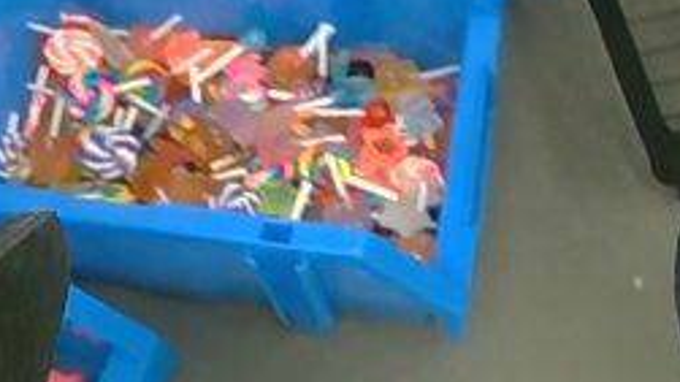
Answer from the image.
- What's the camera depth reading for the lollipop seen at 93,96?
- 50.6cm
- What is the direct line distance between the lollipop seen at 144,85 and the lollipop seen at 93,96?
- 2.5cm
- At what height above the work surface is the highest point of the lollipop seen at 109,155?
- 2.9cm
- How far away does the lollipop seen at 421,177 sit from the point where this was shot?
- 47.1cm
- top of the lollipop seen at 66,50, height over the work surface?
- 4.2cm
